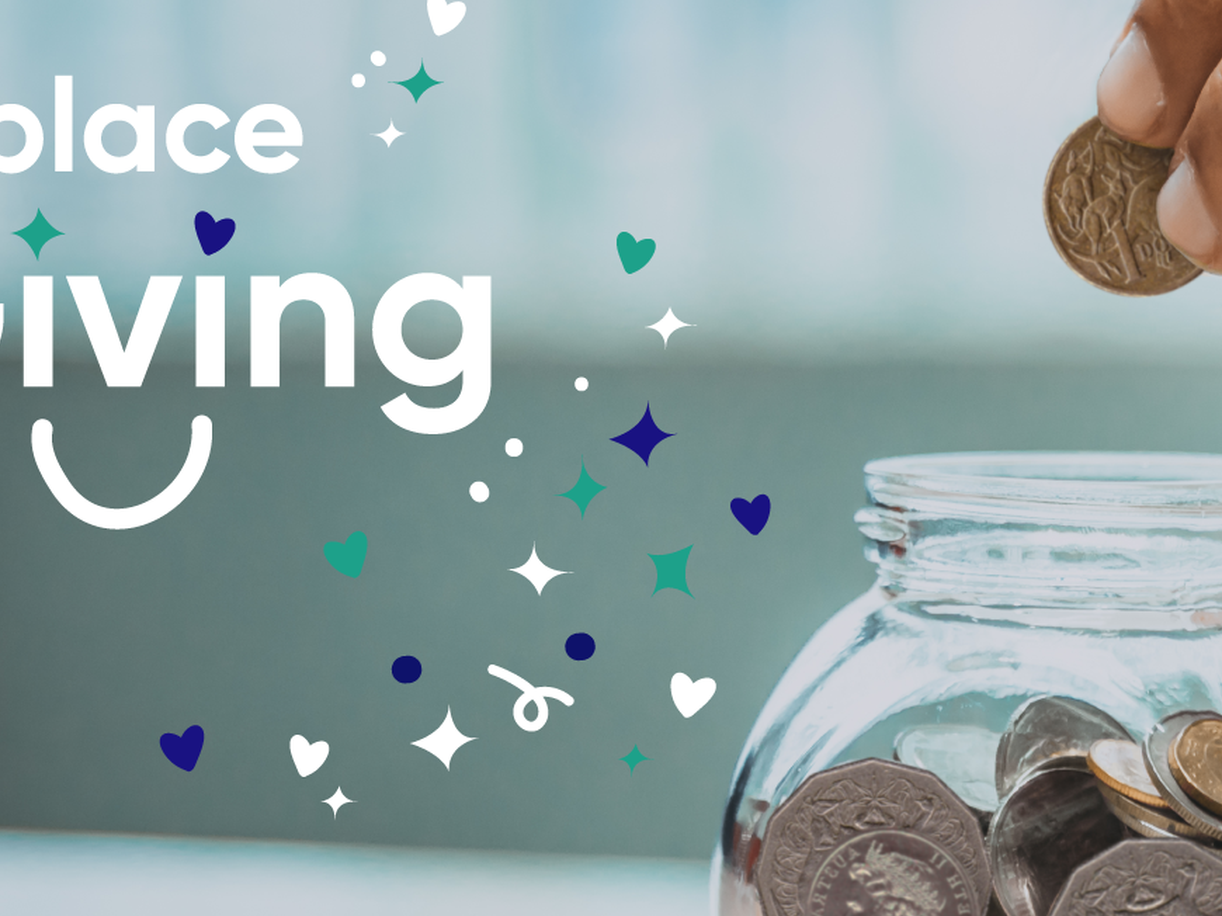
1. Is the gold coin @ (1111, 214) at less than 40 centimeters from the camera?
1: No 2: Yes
1
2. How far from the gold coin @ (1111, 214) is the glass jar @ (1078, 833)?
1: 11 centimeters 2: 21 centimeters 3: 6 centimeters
1
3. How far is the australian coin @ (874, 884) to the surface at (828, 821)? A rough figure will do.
1 centimeter
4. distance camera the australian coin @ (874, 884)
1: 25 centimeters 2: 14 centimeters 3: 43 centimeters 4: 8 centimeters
3
